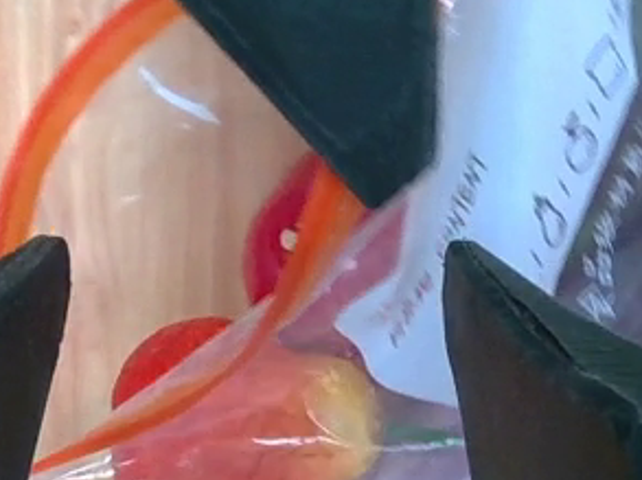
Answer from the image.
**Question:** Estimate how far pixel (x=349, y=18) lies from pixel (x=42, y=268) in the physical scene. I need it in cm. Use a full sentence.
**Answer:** The actual distance between pixel (x=42, y=268) and pixel (x=349, y=18) is close to 6.2 cm.

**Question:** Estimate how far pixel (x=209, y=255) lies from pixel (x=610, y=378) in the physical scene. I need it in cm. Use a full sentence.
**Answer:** The actual distance between pixel (x=610, y=378) and pixel (x=209, y=255) is close to 23.9 cm.

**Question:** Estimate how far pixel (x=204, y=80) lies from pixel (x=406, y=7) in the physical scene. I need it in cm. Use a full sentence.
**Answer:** The actual distance between pixel (x=406, y=7) and pixel (x=204, y=80) is close to 18.2 cm.

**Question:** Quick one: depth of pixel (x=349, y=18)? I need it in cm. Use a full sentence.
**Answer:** In this image, the depth of pixel (x=349, y=18) is roughly 13.3 cm.

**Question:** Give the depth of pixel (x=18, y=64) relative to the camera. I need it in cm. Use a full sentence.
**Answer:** Seen from the camera, pixel (x=18, y=64) lies at a depth of 30.0 cm.

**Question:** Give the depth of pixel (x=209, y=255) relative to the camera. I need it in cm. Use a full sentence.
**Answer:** Seen from the camera, pixel (x=209, y=255) lies at a depth of 31.8 cm.

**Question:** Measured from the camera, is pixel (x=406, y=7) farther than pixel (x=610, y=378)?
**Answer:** yes

